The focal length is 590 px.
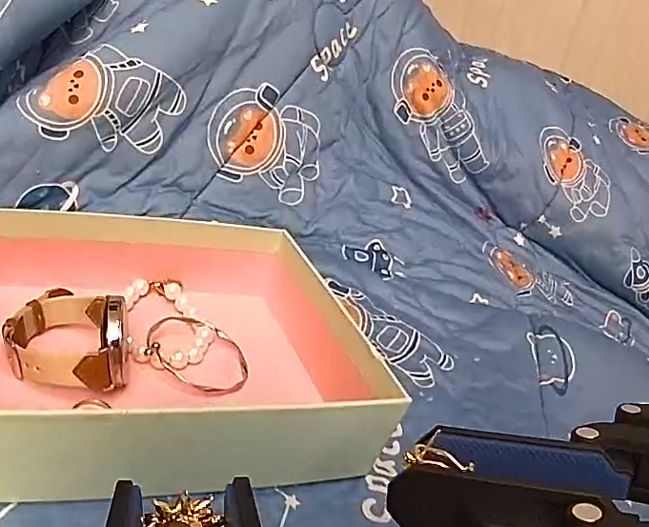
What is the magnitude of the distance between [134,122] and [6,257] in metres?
0.151

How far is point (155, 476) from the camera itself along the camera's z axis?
201 millimetres

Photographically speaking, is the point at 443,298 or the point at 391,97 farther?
the point at 391,97

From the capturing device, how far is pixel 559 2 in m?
1.273

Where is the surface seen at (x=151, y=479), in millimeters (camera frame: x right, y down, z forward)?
(-64, 81, 202)

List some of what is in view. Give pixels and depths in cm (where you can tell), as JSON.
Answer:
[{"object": "pearl bracelet", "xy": [179, 324]}, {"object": "tan-strapped watch", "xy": [84, 338]}, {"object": "mint-green box", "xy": [151, 457], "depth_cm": 19.5}, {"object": "gold star earring", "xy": [181, 526]}]

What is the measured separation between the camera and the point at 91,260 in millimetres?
306

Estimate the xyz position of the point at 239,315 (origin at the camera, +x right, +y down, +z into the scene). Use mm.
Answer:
(-50, 31, 344)

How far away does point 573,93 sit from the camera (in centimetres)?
74.7

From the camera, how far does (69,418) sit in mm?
170

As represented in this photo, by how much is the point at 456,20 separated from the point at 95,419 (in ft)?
4.596

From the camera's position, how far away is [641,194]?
63.9cm

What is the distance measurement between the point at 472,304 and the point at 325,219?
0.458ft

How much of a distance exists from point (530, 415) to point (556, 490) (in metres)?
0.267

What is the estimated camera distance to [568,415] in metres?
0.385

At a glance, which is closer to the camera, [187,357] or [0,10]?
[187,357]

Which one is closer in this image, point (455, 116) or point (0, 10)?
point (0, 10)

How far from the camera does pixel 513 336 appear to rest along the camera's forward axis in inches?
17.30
